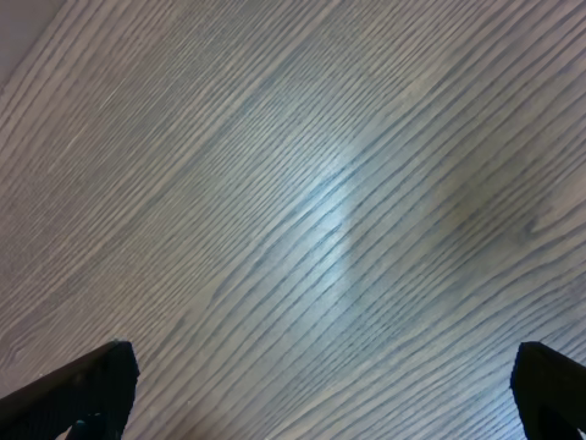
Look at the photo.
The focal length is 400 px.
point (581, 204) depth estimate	247 mm
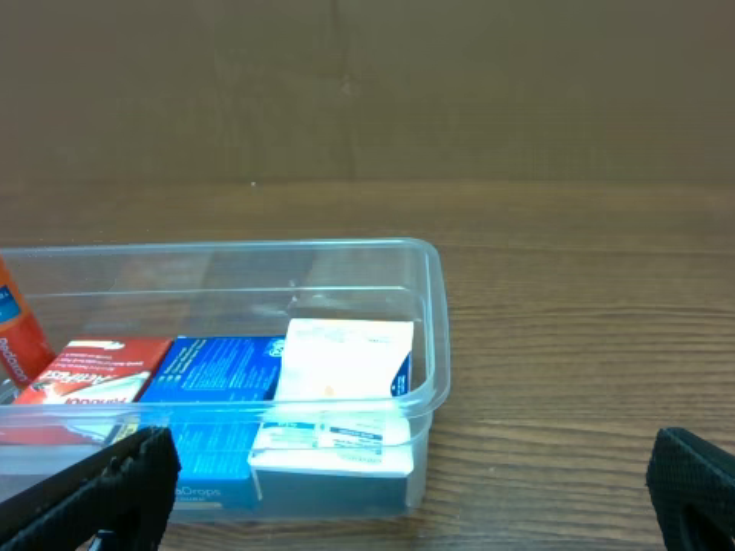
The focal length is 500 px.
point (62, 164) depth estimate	683 mm
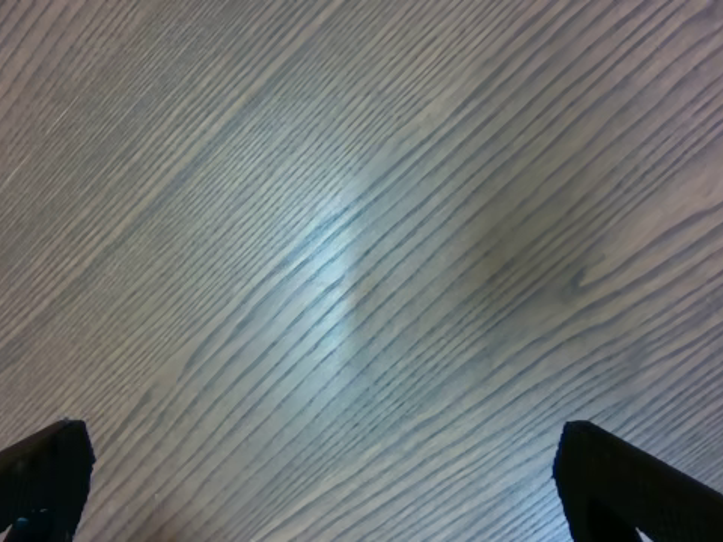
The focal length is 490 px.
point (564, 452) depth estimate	97 mm
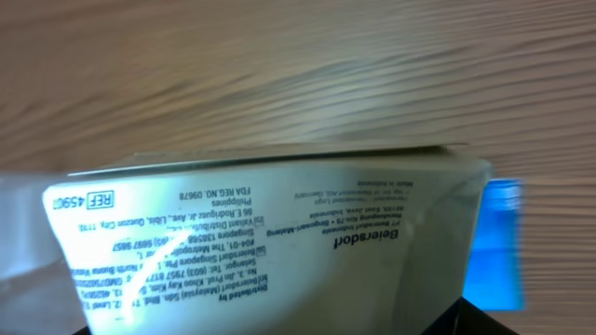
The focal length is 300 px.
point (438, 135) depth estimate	271 mm
